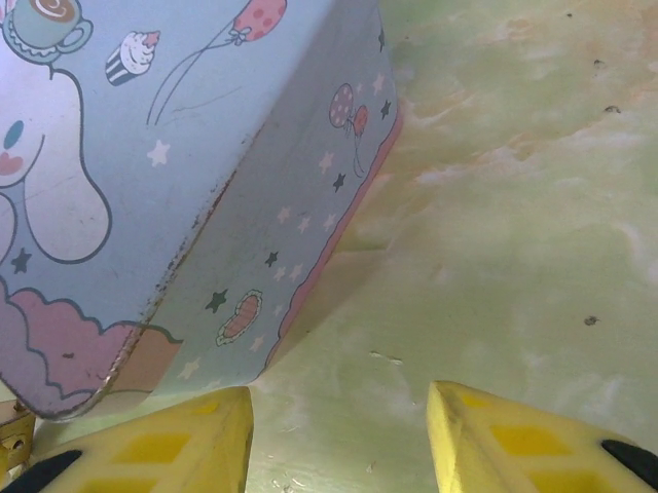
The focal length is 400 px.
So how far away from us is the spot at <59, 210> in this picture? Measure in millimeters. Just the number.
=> 92
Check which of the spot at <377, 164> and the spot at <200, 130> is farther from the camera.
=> spot at <377, 164>
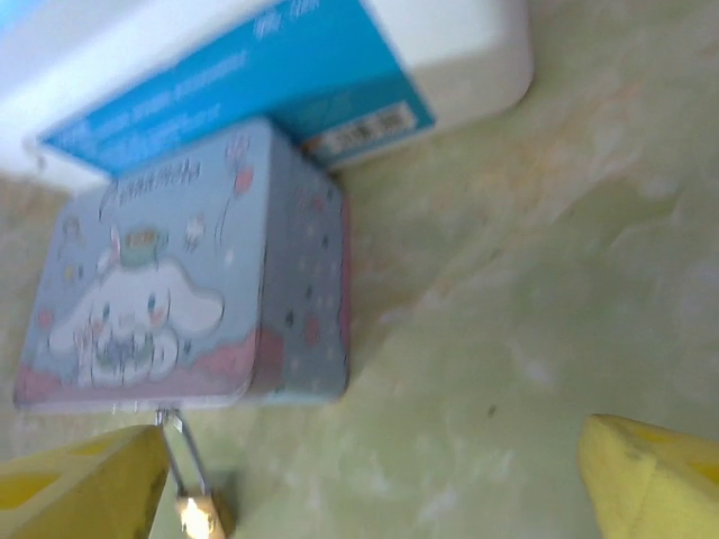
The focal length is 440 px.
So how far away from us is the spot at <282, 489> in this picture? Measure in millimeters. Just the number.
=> 226
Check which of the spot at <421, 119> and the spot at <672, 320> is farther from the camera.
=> spot at <421, 119>
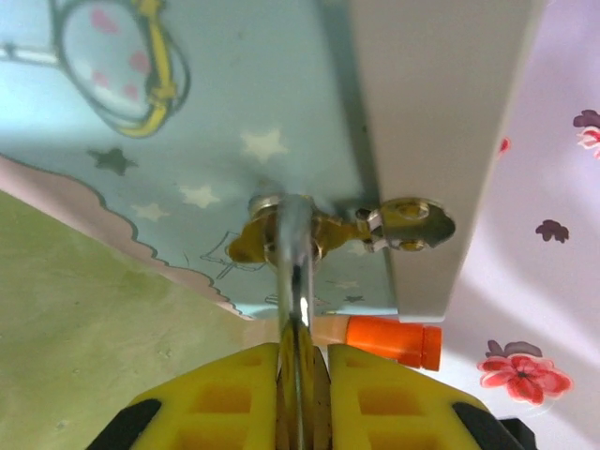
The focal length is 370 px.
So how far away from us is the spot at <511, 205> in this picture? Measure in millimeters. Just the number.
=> 561
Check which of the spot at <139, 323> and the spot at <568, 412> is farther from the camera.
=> spot at <568, 412>
